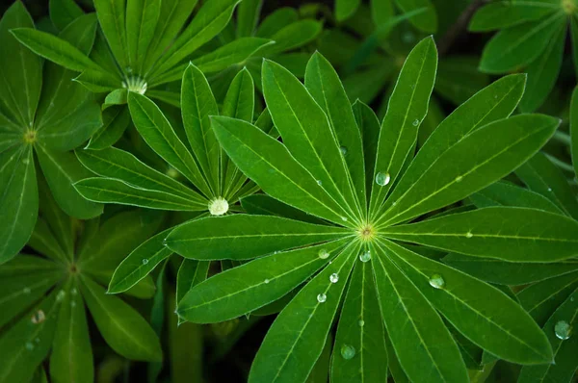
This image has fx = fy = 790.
[request] Would the pointed leaflet seen at column 246, row 236 make it through a 30 mm-wide passage? Return a boolean.
[reply] True
[request] Figure out the length of the pointed leaflet seen at column 246, row 236. Answer in millimeters. Use a full sentence.
[reply] At its longest, the pointed leaflet seen at column 246, row 236 measures roughly 70 mm.
[request] How far does the pointed leaflet seen at column 246, row 236 lie from the point of view of this shot (millimeters)? Use a full sentence.
[reply] The camera is separated from the pointed leaflet seen at column 246, row 236 by 304 mm.
